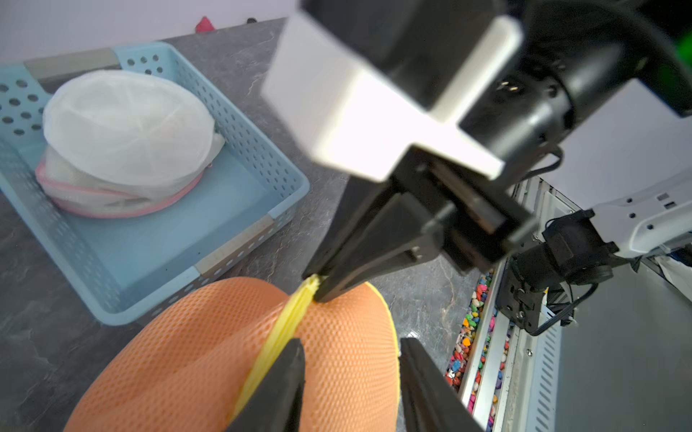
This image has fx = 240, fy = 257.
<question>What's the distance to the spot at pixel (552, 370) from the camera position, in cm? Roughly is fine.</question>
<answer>About 36cm.</answer>
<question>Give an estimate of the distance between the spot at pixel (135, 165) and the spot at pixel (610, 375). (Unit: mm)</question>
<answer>Straight line: 743mm.</answer>
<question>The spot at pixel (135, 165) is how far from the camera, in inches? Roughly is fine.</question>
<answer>It's roughly 11in from the lens.</answer>
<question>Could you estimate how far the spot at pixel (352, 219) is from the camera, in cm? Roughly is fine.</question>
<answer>It's 12cm away.</answer>
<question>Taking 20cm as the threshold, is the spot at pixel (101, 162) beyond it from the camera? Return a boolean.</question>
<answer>true</answer>
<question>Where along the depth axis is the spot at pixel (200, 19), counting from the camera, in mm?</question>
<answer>It's about 500mm away.</answer>
